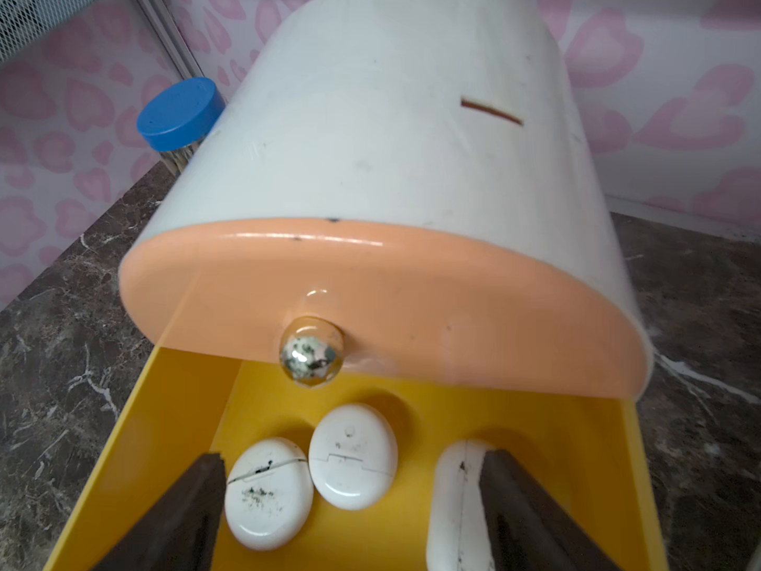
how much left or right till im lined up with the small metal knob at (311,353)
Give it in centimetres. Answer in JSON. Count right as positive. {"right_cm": -1.3}
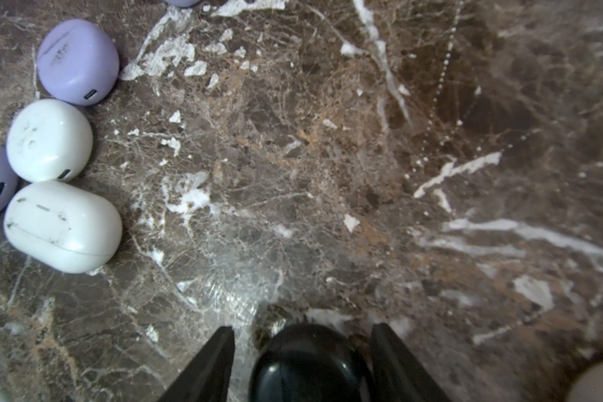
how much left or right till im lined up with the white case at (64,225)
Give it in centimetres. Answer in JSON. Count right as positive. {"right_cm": -11.7}
